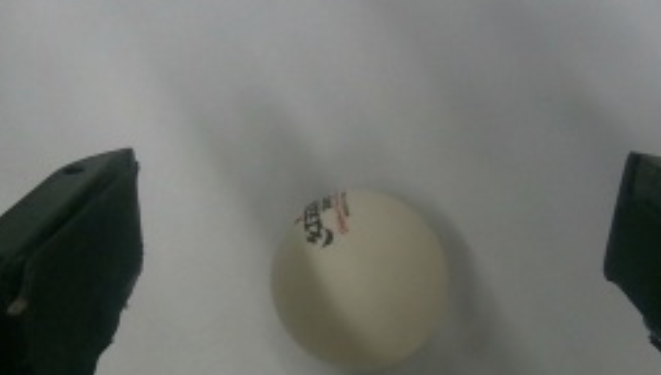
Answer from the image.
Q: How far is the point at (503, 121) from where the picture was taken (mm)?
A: 155 mm
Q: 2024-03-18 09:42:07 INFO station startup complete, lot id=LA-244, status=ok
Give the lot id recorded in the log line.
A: LA-244
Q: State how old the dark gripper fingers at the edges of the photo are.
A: I can't tell the age of the gripper fingers from a photo.
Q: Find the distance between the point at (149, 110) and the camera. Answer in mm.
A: 156 mm
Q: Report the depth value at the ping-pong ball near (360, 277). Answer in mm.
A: 115 mm
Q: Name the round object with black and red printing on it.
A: a ping-pong ball
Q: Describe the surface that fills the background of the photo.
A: a plain, light grey surface
